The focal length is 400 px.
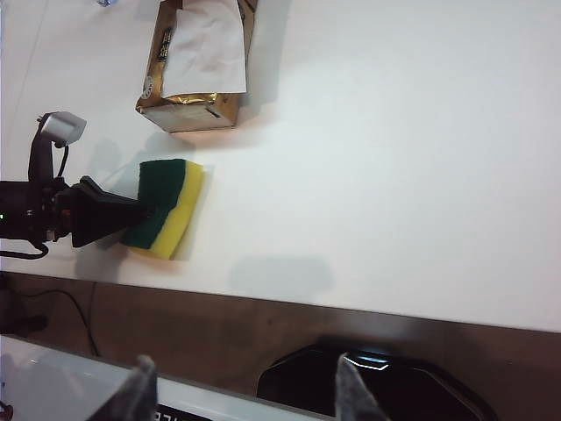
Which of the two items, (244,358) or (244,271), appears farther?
(244,358)

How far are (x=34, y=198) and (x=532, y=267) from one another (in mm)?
413

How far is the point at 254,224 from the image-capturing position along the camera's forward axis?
15.22 inches

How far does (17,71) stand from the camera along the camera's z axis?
69.1cm

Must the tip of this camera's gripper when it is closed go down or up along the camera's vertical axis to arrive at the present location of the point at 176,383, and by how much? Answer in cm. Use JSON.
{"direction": "down", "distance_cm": 13.2}

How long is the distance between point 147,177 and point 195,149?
61 millimetres

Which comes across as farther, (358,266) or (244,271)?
(244,271)

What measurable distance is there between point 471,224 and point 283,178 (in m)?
0.170

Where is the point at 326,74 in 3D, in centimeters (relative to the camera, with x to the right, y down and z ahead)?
(4.0, -13.1, 39.0)

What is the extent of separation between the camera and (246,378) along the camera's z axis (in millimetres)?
1176

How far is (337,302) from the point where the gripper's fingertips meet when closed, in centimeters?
24.3

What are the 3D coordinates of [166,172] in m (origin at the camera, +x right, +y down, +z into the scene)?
(-0.126, -0.039, 0.421)

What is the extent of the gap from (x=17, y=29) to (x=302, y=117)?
2.173ft

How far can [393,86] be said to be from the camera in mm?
354

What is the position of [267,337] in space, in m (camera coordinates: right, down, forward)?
(-0.052, 0.377, 1.176)

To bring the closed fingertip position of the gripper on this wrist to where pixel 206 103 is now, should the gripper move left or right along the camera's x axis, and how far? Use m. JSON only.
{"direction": "left", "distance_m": 0.068}

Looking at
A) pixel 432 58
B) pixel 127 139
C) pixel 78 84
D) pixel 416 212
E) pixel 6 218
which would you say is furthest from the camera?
pixel 78 84

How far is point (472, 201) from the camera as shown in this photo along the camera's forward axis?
0.301m

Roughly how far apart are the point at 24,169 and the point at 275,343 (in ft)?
2.635

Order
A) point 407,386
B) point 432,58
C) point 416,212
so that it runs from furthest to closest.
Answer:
1. point 407,386
2. point 432,58
3. point 416,212

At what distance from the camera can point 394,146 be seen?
0.340m

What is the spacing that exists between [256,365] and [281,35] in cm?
98.5

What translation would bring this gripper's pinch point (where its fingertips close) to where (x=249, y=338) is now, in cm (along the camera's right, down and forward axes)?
(-10.0, 35.4, 110.6)

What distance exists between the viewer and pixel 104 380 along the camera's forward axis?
42.9cm

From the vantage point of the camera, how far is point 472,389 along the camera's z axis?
90.8cm

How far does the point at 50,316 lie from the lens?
5.427ft
